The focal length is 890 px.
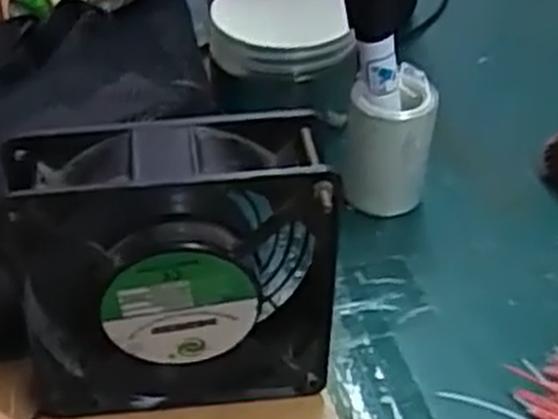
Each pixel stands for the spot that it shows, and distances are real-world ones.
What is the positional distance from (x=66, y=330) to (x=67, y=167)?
2.95 inches

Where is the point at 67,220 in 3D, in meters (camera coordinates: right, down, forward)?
(-0.074, 0.004, 0.305)

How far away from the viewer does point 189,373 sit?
0.371 metres

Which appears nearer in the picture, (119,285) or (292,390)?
(119,285)

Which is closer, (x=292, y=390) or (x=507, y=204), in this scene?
(x=292, y=390)

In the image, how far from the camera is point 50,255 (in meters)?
0.321

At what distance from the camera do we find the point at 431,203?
481 mm

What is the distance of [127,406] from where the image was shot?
0.369m

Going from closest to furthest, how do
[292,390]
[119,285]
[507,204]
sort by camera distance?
[119,285], [292,390], [507,204]

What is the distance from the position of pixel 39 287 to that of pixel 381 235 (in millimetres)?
194

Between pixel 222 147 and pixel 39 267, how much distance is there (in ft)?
0.271

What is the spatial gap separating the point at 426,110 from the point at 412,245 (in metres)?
0.069

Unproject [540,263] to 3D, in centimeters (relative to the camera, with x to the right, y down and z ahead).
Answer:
(12.9, 2.8, 45.0)

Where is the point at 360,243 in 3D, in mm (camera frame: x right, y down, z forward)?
(42, 18, 464)

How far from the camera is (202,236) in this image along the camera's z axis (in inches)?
12.68

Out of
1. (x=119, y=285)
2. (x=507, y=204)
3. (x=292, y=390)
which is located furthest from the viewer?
(x=507, y=204)

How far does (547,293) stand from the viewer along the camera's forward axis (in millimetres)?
434

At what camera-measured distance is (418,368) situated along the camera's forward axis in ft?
1.298

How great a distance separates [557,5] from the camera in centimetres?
103.5

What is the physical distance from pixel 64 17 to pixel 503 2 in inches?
27.01

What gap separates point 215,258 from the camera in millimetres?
320

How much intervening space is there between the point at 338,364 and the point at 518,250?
4.86 inches

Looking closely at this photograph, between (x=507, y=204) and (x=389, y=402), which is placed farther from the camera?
(x=507, y=204)
